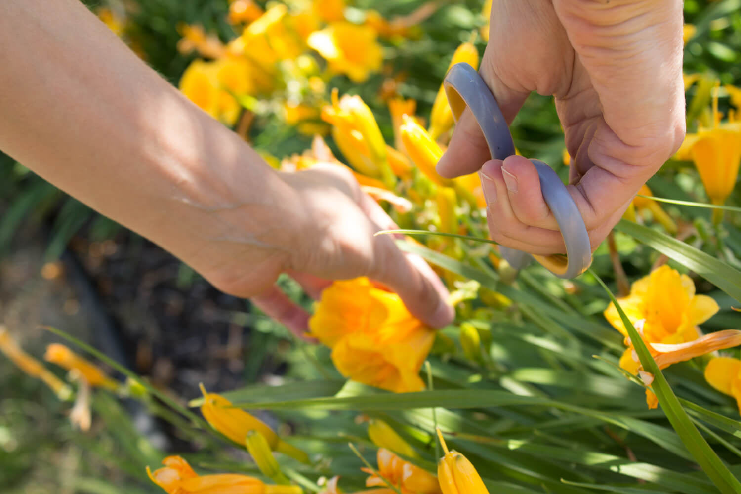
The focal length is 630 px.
### Between the flower bud at 422,150 and the pair of scissors at 550,182, what's closest to the camera?
The pair of scissors.

### Between the spot at pixel 154,153 and the spot at pixel 615,46, what's closest to the camera?
The spot at pixel 615,46.

### Between the yellow daylily flower at 661,313 and the spot at pixel 55,82, what's closest to the camera?
The spot at pixel 55,82.

### I need the actual distance from the pair of scissors at 550,182 to the spot at pixel 615,46, not the on-screen one. No need to be exact.
Approx. 59 mm.

### Looking at this photo, what's the depth of the spot at pixel 190,185? No need to be exact.
Approx. 326 mm.

### How long would a straight line from the yellow daylily flower at 661,313 to the flower bud at 422,150 be? No need to be exact.
Approx. 156 mm.

